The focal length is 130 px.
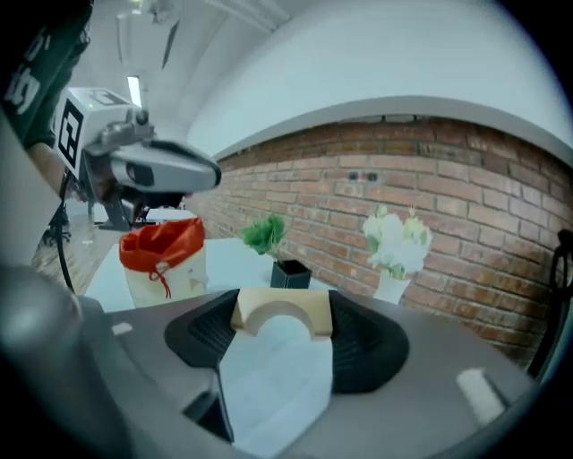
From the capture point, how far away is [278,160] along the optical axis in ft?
2.47

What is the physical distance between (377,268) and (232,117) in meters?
1.42

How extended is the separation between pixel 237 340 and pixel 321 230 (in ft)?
1.61

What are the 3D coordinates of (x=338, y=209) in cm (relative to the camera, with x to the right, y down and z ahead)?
(21.9, -7.1, 52.2)

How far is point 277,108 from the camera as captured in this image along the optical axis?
576 millimetres

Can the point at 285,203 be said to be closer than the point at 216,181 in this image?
No

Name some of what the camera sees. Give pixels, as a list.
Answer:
- pale wooden arch block (269, 306)

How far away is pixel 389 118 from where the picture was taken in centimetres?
34.5

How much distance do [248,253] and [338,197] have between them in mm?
564

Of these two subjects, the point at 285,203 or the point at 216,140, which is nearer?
the point at 285,203

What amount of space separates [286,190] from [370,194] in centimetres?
41.6

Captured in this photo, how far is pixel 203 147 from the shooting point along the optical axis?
1.49 metres

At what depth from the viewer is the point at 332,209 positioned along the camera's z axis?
54.2 centimetres

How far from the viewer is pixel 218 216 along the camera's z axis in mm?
1368

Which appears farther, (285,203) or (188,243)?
(285,203)

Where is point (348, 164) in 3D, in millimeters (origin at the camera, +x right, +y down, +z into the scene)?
(256, -248, 483)

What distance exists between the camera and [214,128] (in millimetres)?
1235

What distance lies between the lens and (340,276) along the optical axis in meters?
0.52
